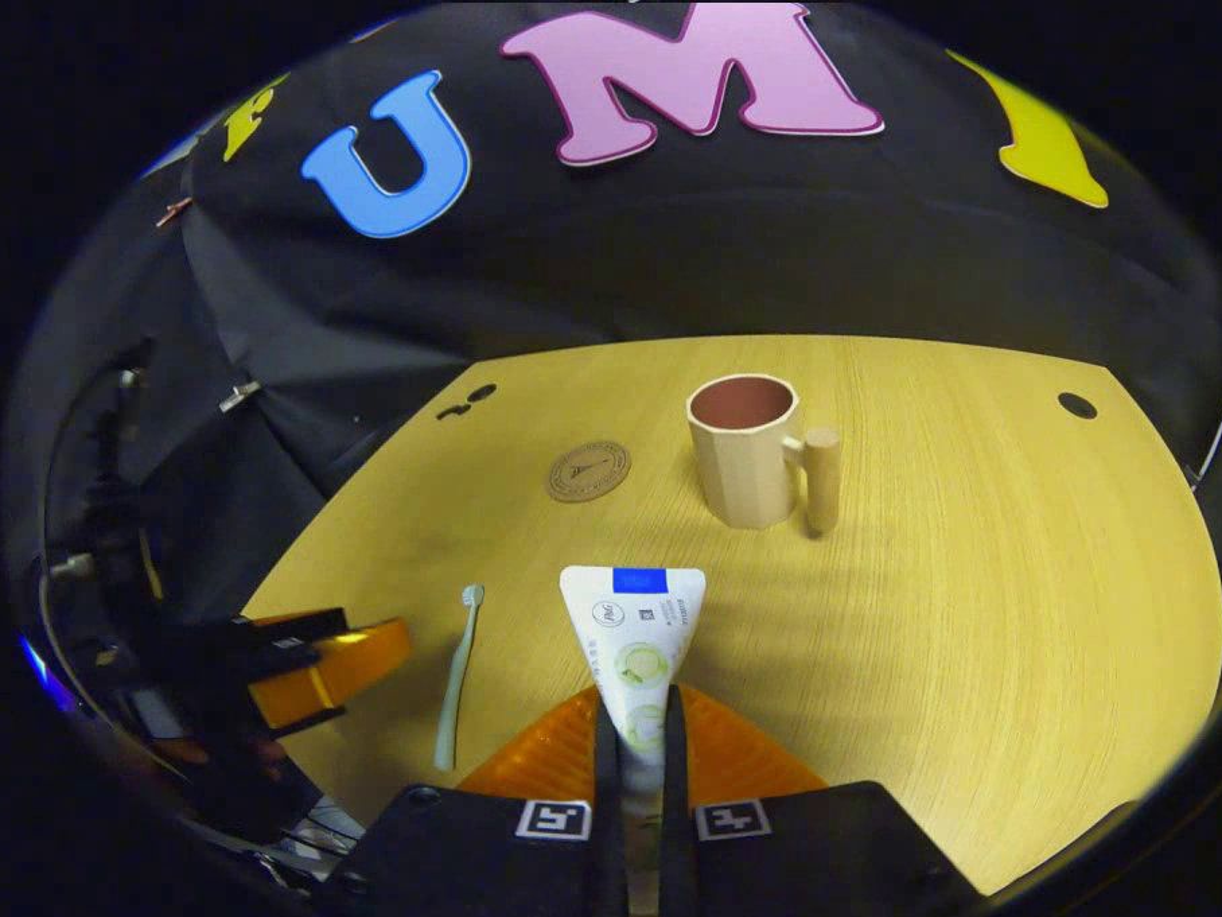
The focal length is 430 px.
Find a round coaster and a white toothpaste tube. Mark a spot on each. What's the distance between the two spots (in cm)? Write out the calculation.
Round coaster: at (588, 471), depth ≈ 43.4 cm
White toothpaste tube: at (633, 633), depth ≈ 13.7 cm
Offset in the image plane ≈ 9.2 cm
Depth offset = 43.4 - 13.7 = 29.7 cm
Total distance = sqrt(offset in the image plane^2 + depth offset^2) = sqrt(9.2^2 + 29.7^2) = 31.1 cm
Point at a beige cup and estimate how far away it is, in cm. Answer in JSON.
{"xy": [746, 451], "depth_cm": 26.5}
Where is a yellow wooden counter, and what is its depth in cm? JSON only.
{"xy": [985, 647], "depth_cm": 18.6}
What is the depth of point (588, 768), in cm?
8.7
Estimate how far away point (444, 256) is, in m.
0.523
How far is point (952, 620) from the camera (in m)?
0.209
